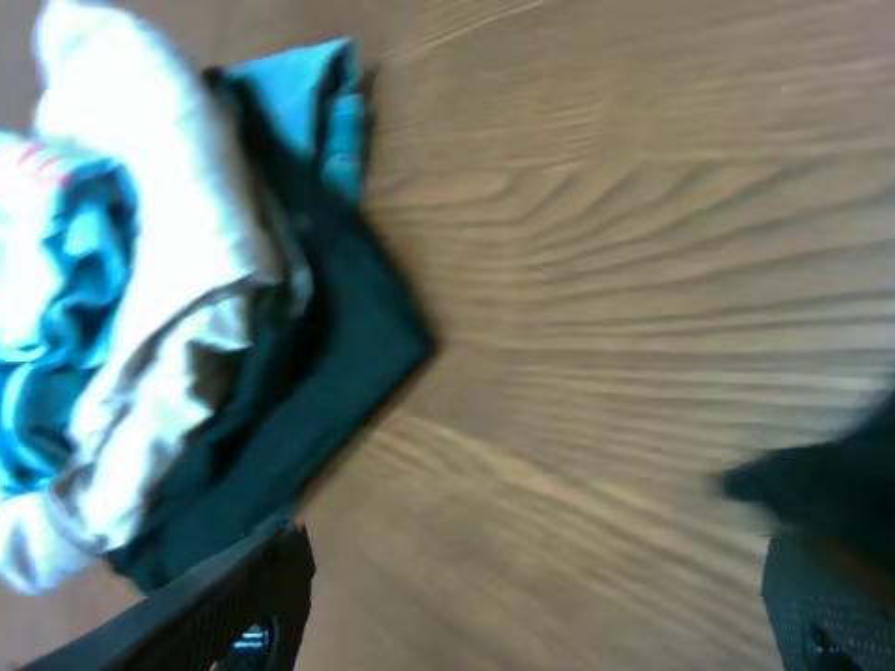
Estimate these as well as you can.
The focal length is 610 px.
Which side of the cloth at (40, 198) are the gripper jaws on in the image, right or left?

right

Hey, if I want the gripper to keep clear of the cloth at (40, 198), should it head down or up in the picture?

down

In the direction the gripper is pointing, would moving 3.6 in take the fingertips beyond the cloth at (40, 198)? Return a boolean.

false

